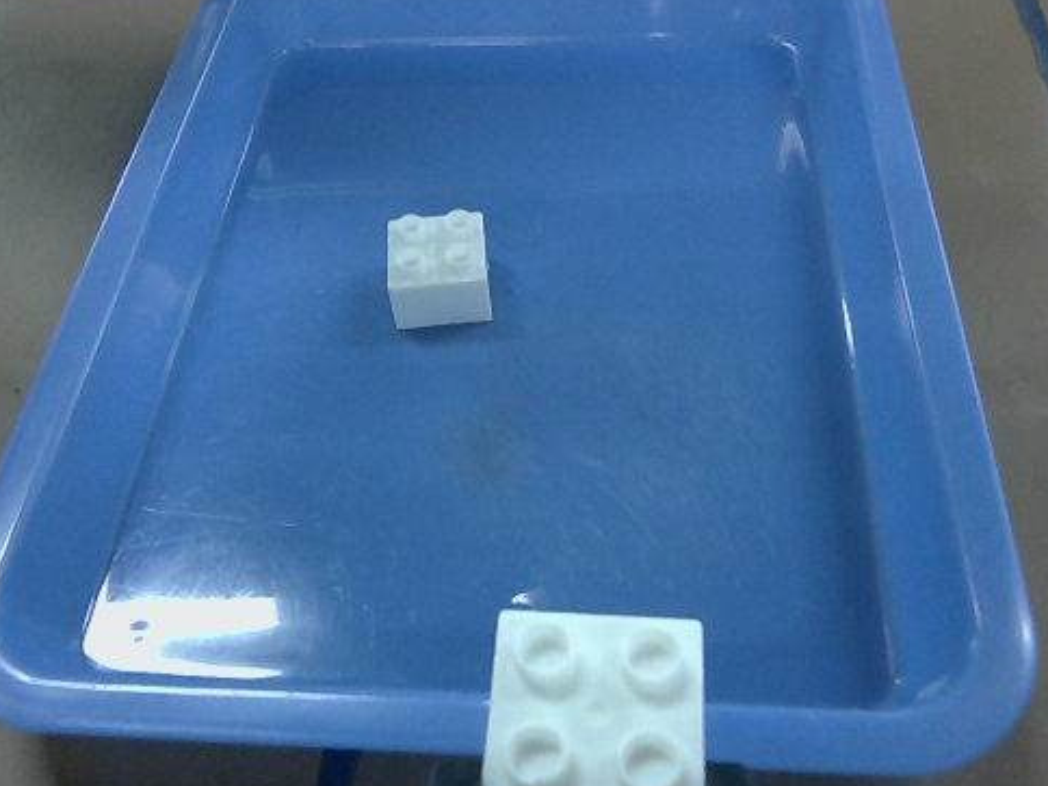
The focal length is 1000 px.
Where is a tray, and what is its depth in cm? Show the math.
Location: (267, 512)
Edges: (63, 321), (969, 366)
Size in the image = sqrt((969 - 63)^2 + (366 - 321)^2) = 907 px
Actual size: about 25.2 cm
Depth = focal length * actual size / size in the image = 1000 * 25.2 / 907 = 27.8 cm
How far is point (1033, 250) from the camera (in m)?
0.318
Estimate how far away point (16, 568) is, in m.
0.248
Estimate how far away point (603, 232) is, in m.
0.334
